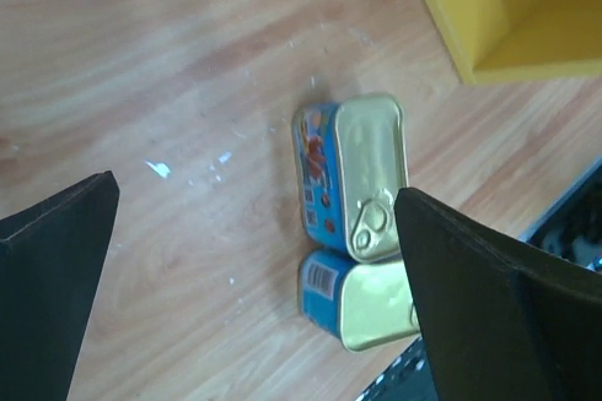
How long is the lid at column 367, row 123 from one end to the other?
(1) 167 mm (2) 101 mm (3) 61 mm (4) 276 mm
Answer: (2) 101 mm
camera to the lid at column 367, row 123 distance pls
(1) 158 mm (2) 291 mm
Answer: (2) 291 mm
